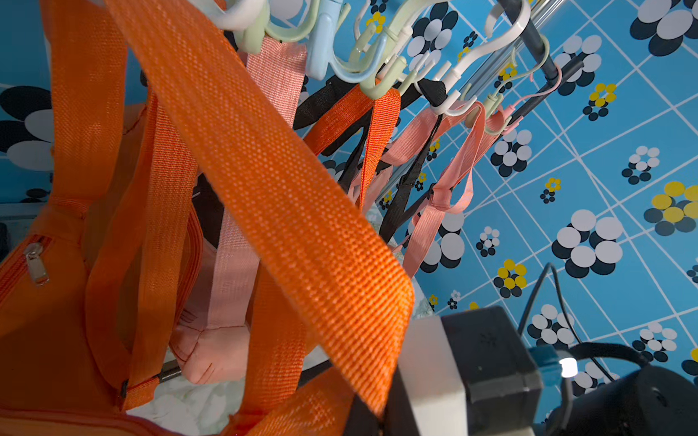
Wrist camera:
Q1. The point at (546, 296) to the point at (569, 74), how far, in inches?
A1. My estimate is 19 in.

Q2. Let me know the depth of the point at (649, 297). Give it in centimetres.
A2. I'd estimate 53 cm.

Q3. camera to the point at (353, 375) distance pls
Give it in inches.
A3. It's about 3 in away.

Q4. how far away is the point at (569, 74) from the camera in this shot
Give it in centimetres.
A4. I'd say 54 cm.

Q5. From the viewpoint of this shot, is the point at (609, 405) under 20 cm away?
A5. yes

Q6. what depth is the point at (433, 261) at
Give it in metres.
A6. Maybe 0.89 m.

